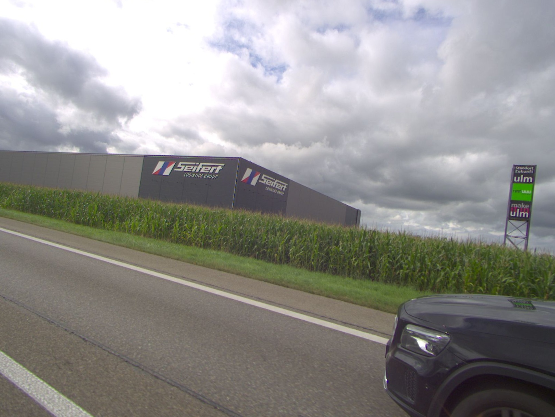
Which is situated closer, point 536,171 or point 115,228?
point 115,228

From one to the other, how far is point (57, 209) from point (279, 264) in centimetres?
1673

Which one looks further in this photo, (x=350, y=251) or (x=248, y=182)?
(x=248, y=182)

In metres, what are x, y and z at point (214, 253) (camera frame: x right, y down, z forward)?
(-2.34, 1.59, 12.56)

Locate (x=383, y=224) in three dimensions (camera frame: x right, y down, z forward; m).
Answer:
(4.40, 0.63, 14.28)

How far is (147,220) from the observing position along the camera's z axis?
18219mm

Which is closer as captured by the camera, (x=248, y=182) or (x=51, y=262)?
(x=51, y=262)

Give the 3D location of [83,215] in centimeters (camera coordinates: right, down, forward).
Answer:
(-1186, 41, 2062)

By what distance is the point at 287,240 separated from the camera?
1446 cm

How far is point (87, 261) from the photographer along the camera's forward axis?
7804 millimetres

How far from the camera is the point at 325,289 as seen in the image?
27.2 ft

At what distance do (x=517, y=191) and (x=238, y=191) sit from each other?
194ft

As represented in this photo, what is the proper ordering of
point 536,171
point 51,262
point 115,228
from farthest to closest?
1. point 536,171
2. point 115,228
3. point 51,262

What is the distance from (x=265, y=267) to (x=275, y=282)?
7.21 ft

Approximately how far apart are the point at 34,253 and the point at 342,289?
24.3 ft

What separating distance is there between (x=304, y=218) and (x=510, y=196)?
247 feet

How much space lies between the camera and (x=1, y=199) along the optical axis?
85.0 ft

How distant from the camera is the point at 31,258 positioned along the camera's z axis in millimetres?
7317

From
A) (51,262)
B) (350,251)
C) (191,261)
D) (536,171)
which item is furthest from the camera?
(536,171)

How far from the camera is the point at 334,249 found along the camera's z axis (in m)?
13.6

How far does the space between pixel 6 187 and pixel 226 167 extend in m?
47.3

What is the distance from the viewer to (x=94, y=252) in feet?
31.2

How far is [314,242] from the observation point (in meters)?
15.1
